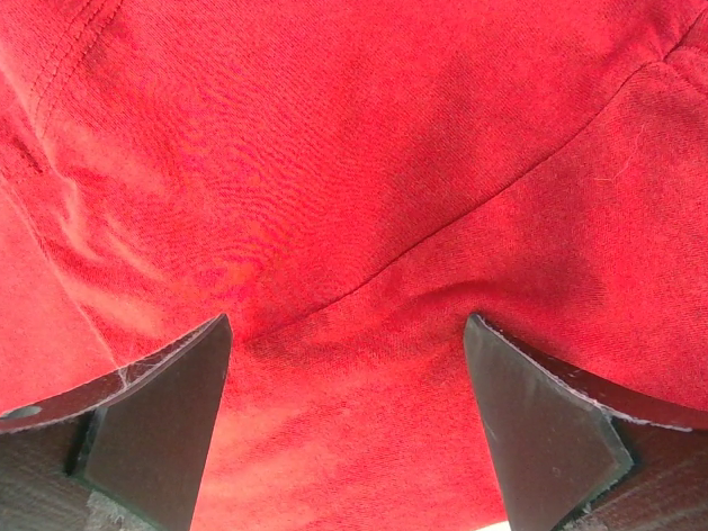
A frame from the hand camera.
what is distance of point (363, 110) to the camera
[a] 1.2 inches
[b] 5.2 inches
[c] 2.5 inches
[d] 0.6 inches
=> b
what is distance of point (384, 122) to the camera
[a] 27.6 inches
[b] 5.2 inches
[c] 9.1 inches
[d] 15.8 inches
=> b
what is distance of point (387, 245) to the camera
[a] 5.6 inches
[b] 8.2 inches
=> a
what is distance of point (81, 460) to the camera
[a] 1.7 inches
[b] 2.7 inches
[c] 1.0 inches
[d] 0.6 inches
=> b
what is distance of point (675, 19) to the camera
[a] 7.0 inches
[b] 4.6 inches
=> b
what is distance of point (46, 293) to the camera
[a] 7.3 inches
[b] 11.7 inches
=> a
